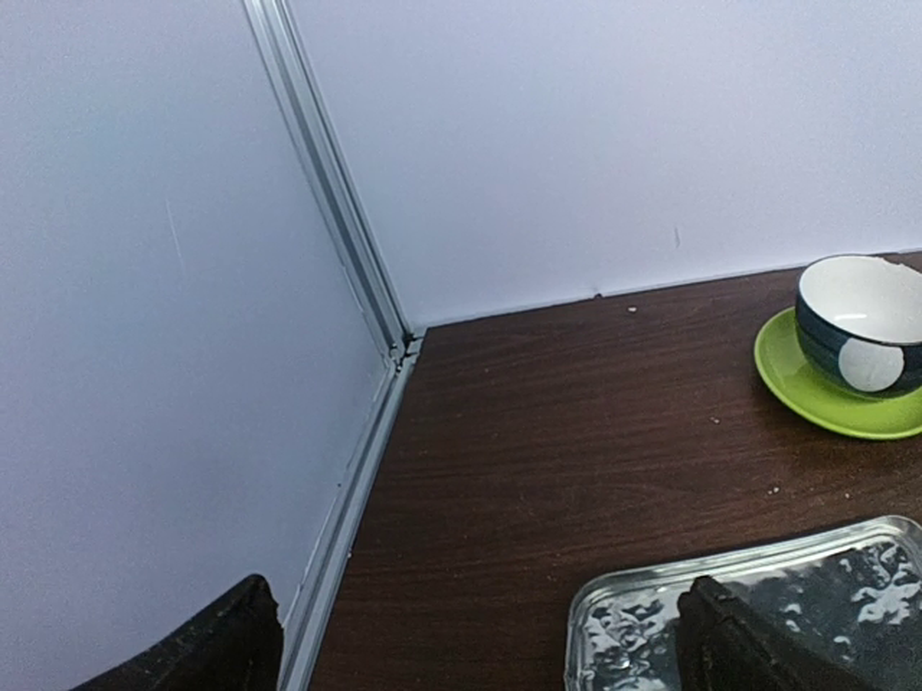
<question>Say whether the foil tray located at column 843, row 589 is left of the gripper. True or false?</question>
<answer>False.</answer>
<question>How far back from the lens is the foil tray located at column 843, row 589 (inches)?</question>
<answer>6.5</answer>
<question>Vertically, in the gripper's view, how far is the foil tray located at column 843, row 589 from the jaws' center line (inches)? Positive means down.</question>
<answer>3.2</answer>
